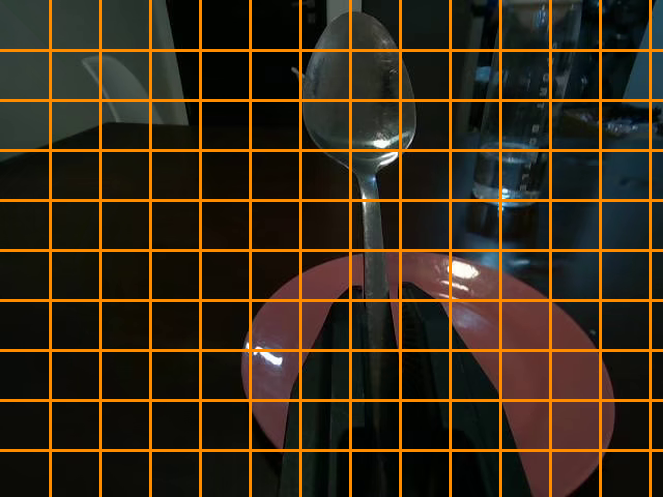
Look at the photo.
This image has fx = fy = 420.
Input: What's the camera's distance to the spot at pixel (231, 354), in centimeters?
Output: 26.7 centimeters
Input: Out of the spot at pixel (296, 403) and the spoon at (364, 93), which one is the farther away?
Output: the spoon at (364, 93)
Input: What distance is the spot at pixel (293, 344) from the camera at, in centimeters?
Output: 25.9 centimeters
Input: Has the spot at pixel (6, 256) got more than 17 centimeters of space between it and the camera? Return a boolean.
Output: true
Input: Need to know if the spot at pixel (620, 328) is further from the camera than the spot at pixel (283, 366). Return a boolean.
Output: true
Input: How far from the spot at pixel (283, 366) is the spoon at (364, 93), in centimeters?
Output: 16.0 centimeters
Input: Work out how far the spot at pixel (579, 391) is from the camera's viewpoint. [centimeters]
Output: 21.1 centimeters
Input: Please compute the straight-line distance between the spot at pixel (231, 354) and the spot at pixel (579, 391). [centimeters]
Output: 19.7 centimeters
